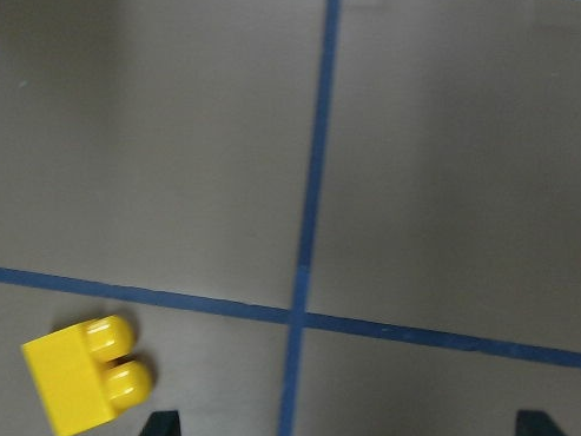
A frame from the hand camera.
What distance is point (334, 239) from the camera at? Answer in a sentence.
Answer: The depth is 366 mm.
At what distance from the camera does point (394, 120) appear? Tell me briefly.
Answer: Roughly 370 mm from the viewpoint.
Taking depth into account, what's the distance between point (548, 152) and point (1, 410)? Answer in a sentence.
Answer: I get 405 mm.
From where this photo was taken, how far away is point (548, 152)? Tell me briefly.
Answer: 362 mm, roughly.
